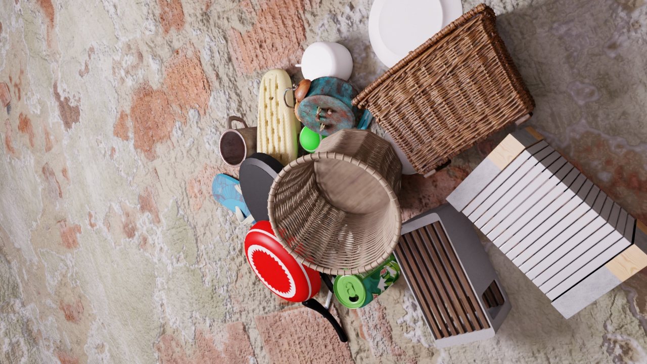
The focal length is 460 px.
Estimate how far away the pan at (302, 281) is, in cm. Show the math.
Opposite edges: (245, 236), (347, 338)
Actual size ≈ 32.9 cm
Size in the image = √((347 − 245)² + (338 − 236)²) = 144 px
Distance = focal length × actual size ÷ size in the image = 460 × 32.9 ÷ 144 = 105.1 cm
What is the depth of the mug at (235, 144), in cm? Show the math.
Opposite edges: (237, 116), (237, 167)
Actual size ≈ 12.1 cm
Size in the image = 167 − 116 = 51 px
Distance = focal length × actual size ÷ size in the image = 460 × 12.1 ÷ 51 = 109.1 cm
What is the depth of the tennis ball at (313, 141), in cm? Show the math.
Opposite edges: (299, 134), (319, 144)
Actual size ≈ 4.9 cm
Size in the image = √((319 − 299)² + (144 − 134)²) = 22 px
Distance = focal length × actual size ÷ size in the image = 460 × 4.9 ÷ 22 = 102.5 cm
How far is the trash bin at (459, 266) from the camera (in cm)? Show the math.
Opposite edges: (422, 213), (481, 339)
Actual size ≈ 25.9 cm
Size in the image = √((481 − 422)² + (339 − 213)²) = 139 px
Distance = focal length × actual size ÷ size in the image = 460 × 25.9 ÷ 139 = 85.7 cm
